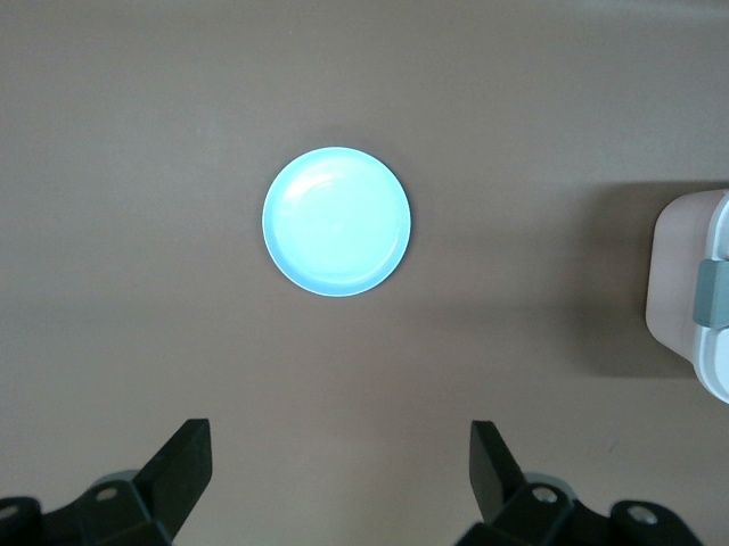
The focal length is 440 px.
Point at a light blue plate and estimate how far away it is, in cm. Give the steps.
Pixel: (335, 207)
Edge pixels: (336, 148), (336, 296)
Apparent size = 296 - 148 = 148 px
True size ≈ 18.5 cm
Distance = focal length × true size / apparent size = 440 × 18.5 / 148 = 55.0 cm
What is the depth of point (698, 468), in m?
0.607
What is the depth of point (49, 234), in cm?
58.3
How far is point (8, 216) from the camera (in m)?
0.581
